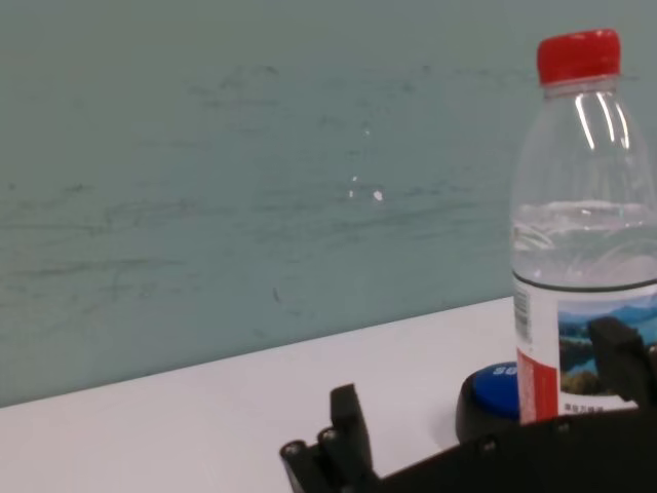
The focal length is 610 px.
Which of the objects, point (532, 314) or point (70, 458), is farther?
point (70, 458)

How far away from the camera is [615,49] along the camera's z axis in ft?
0.805

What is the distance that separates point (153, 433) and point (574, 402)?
0.285 metres

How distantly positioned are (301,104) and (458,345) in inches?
9.63

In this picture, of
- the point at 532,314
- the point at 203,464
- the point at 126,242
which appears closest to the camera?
the point at 532,314

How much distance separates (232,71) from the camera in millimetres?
498

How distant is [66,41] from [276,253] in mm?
228

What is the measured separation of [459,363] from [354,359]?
0.086m

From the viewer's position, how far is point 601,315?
249 millimetres

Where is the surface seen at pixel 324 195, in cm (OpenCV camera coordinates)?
(-1.0, -5.5, 54.7)

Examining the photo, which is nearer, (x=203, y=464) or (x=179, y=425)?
(x=203, y=464)

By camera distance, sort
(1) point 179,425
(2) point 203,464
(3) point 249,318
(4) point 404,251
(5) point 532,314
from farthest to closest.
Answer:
(4) point 404,251 > (3) point 249,318 > (1) point 179,425 > (2) point 203,464 > (5) point 532,314

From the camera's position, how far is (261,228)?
1.750ft

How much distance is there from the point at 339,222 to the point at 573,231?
0.322 meters

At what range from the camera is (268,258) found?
1.775 feet

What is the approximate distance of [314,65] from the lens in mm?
520

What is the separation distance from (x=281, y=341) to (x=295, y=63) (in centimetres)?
24.3

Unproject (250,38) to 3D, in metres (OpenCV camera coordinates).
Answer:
(-0.068, -0.176, 0.498)

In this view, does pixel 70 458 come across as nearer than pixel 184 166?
Yes

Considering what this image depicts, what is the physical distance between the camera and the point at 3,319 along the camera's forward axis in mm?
480

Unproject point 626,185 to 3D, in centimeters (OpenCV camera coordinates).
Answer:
(11.6, -2.9, 24.9)

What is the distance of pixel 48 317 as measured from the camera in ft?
1.609

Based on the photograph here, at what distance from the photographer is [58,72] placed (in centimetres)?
45.7
